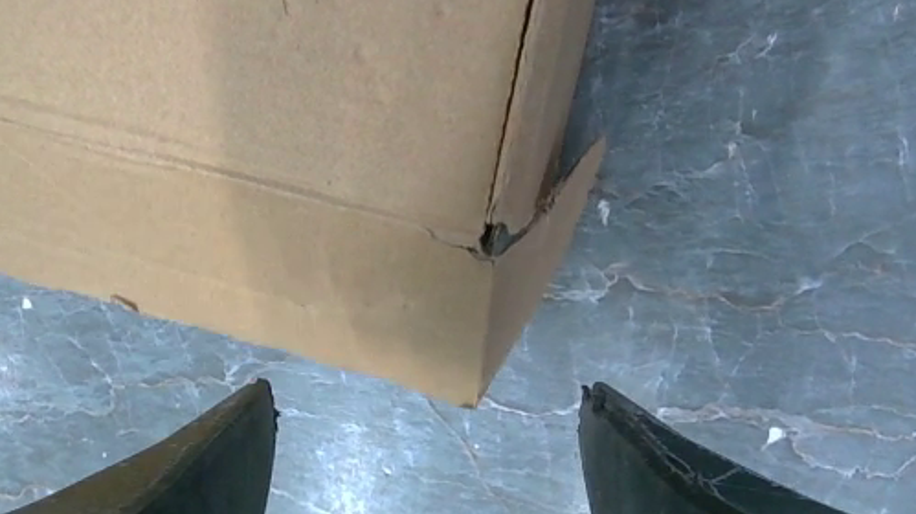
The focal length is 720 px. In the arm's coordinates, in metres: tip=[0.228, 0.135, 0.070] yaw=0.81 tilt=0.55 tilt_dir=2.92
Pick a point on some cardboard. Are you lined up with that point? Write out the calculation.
Cardboard: at (256, 109)
Where the gripper would land: (436, 383)
Gap right in the picture ≈ -0.030 m
Gap up in the picture ≈ 0.059 m
Picture right, in the arm's axes = (cos(yaw), sin(yaw)) = (cos(0.81), sin(0.81)) = (0.689, 0.724)
Picture up, in the arm's axes = (-sin(yaw), cos(yaw)) = (-0.724, 0.689)
Move = gap right × picture right + gap up × picture up = -0.030 × (0.689, 0.724) + 0.059 × (-0.724, 0.689) = (-0.063, 0.019) m
Target = tip + move = (0.228, 0.135) + (-0.063, 0.019) = (0.165, 0.154) m
Distance to move = √((-0.063)² + 0.019²) = 0.066 m
Lined up (within 0.02 m)? 0.066 ≥ 0.02, so no
